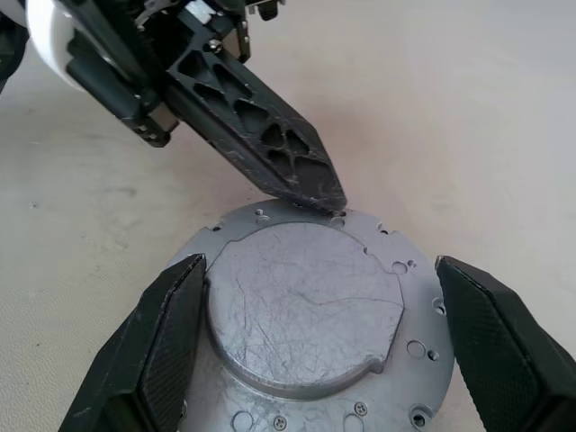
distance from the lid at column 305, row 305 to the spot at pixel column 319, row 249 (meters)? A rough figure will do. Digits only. 0.02
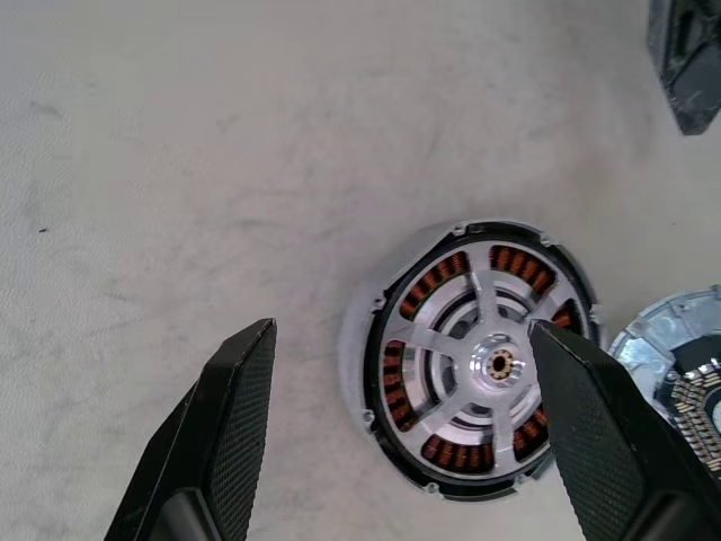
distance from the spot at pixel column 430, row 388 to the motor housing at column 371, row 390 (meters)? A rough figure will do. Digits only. 0.02
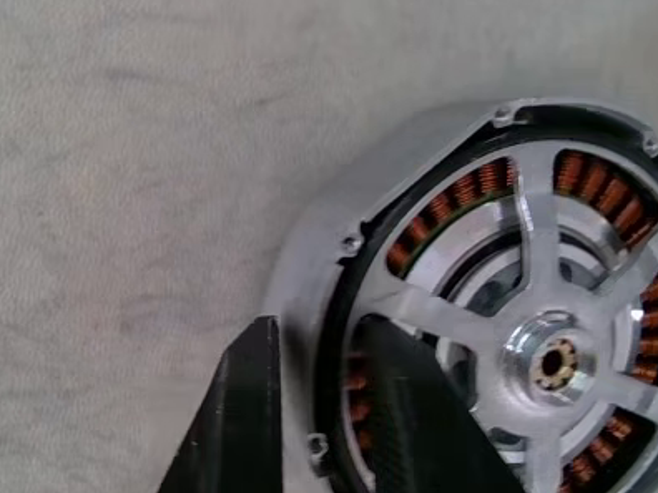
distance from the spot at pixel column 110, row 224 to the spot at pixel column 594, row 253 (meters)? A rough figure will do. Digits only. 0.09
